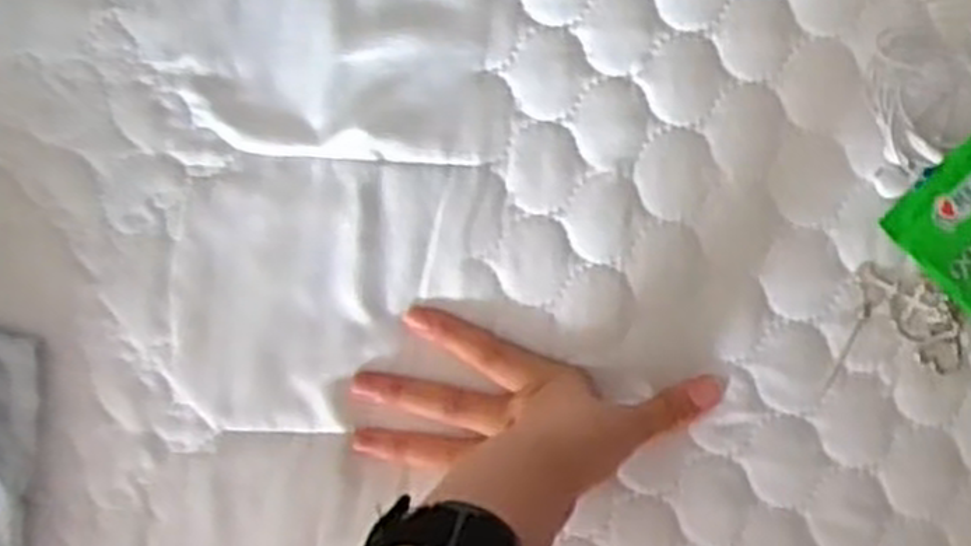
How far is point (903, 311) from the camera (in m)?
0.508
